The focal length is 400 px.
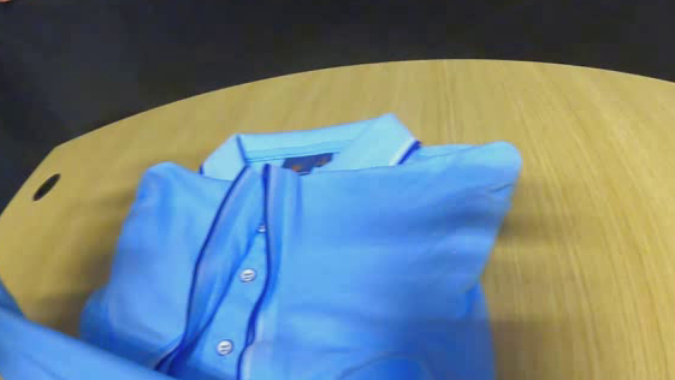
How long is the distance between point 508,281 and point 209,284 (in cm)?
15.7

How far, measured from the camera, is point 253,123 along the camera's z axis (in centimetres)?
37.0

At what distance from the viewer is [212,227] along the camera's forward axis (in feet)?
0.746

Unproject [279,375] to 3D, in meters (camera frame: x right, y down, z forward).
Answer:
(-0.028, 0.089, 0.149)

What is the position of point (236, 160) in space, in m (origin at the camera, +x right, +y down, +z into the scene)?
(-0.078, -0.029, 0.297)

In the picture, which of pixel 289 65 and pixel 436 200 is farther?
pixel 289 65

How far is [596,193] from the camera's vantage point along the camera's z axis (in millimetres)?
201

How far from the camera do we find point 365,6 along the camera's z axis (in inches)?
14.02

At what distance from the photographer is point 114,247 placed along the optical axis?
10.95 inches

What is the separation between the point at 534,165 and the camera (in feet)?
0.760

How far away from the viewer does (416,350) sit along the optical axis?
146mm

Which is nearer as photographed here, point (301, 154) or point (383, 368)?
point (383, 368)

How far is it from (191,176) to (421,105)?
0.195 meters

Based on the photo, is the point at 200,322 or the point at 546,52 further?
the point at 546,52

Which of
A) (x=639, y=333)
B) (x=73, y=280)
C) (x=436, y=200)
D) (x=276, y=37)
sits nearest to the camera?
(x=639, y=333)

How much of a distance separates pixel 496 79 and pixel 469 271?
0.256 metres

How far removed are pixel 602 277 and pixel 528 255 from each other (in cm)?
4.1

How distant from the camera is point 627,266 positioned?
156 millimetres

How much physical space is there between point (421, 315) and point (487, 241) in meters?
0.055

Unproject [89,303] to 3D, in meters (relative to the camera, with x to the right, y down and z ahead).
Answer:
(-0.174, 0.072, 0.217)

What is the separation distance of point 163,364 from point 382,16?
15.11 inches

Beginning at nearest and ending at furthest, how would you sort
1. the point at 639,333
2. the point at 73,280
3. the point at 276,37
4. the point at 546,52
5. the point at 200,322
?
the point at 639,333 → the point at 200,322 → the point at 73,280 → the point at 546,52 → the point at 276,37

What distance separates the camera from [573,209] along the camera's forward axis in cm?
19.4
